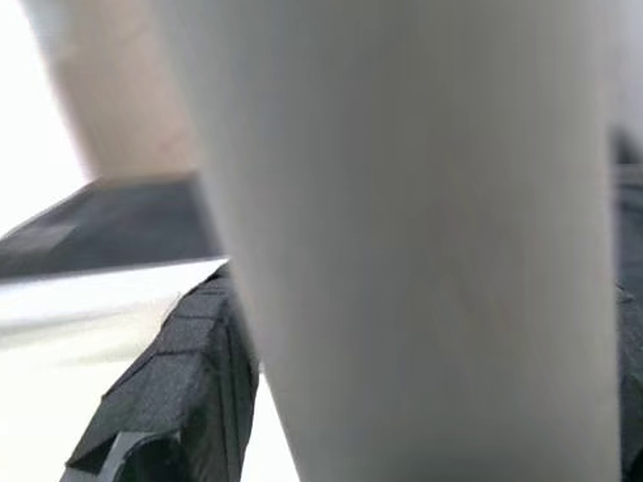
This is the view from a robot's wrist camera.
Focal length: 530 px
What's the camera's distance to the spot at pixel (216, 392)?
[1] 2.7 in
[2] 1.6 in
1
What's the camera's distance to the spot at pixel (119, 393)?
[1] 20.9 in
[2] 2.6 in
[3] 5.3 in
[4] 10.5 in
2
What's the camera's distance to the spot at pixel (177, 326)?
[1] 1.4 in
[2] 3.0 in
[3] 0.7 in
2
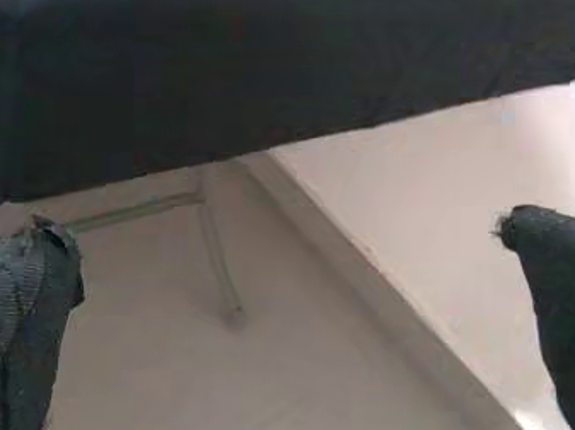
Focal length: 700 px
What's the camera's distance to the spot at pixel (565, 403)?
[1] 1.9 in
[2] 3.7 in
2
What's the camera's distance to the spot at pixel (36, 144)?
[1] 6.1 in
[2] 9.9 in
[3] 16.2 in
2
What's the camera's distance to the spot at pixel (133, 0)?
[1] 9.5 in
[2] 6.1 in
1
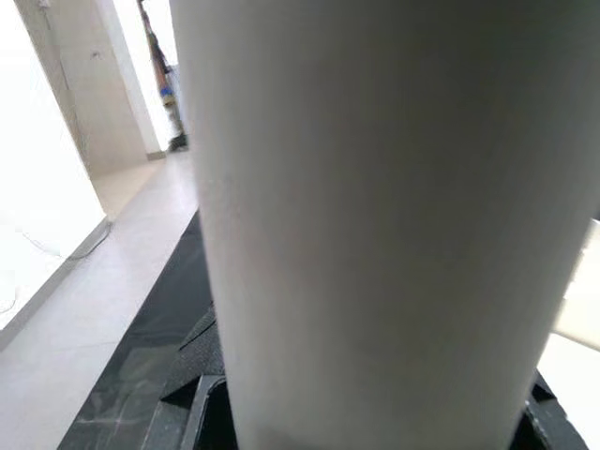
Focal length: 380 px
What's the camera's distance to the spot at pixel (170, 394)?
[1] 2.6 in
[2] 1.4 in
1
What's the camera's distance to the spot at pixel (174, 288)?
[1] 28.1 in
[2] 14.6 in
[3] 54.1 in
2
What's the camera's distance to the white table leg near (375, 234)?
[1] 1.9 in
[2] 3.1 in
1
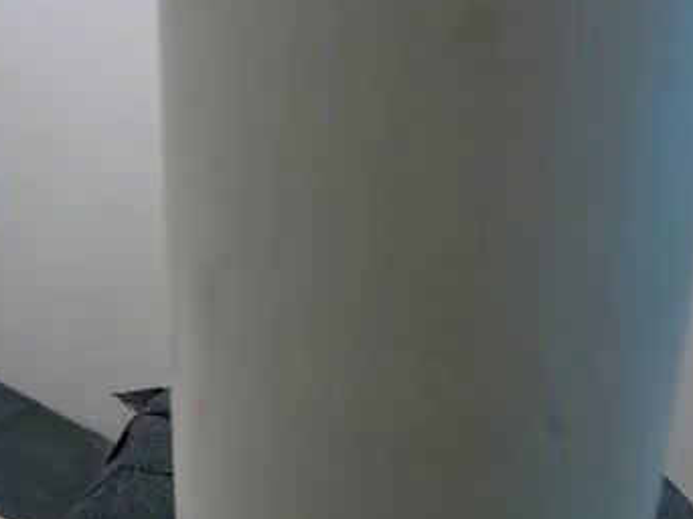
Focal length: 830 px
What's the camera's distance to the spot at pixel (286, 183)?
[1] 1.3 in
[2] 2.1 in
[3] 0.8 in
2
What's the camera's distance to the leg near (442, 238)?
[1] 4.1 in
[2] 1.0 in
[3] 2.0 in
3
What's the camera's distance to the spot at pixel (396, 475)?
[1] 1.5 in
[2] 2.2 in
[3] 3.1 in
2
